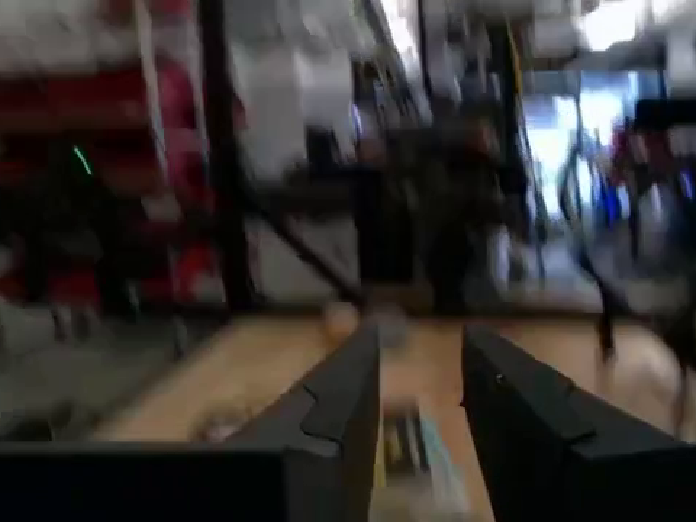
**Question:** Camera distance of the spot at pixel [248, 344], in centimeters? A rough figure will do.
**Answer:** about 71 centimeters

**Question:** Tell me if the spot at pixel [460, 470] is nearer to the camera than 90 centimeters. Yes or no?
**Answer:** yes

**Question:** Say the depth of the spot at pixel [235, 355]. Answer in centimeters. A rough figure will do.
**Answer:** about 67 centimeters

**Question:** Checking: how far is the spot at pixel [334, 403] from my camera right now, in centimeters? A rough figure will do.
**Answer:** about 7 centimeters

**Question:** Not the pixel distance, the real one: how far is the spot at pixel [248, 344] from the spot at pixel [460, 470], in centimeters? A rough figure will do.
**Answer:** about 40 centimeters

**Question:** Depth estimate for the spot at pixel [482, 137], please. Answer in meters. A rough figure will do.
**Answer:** about 0.62 meters

